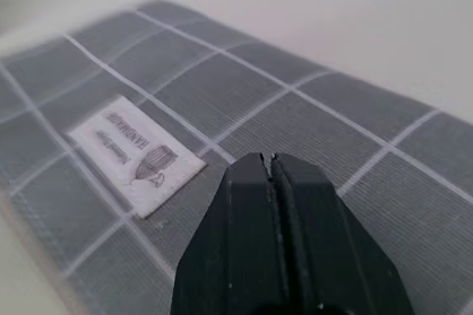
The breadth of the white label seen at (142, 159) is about 1.0 inches.
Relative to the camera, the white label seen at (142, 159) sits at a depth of 5.4 inches.
